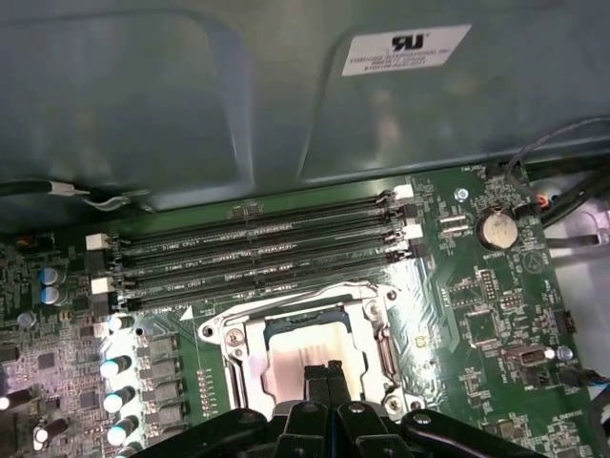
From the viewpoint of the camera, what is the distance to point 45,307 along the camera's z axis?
0.18m

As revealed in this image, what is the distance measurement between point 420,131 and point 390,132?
0.049 feet

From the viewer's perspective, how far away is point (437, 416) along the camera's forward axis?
0.11 meters

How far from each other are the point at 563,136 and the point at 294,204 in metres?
0.15

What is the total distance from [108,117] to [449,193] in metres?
0.17

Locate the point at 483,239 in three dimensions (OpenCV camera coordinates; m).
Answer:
(0.097, 0.004, 0.203)

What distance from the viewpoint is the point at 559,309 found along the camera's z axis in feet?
0.67

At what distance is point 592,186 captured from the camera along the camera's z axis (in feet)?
0.74

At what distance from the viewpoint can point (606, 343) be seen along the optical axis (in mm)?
220

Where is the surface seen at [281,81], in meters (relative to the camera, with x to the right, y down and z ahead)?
(-0.006, -0.041, 0.102)

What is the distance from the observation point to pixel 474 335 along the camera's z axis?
0.20 metres

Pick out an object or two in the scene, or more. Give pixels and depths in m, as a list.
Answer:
- silver cpu cover (243, 358): 0.180 m

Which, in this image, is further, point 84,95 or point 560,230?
point 560,230

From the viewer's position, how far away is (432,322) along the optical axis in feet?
0.65

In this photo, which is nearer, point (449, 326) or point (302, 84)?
point (302, 84)

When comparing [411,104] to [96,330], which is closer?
[411,104]

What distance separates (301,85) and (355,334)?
123 millimetres

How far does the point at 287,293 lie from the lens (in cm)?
18.9
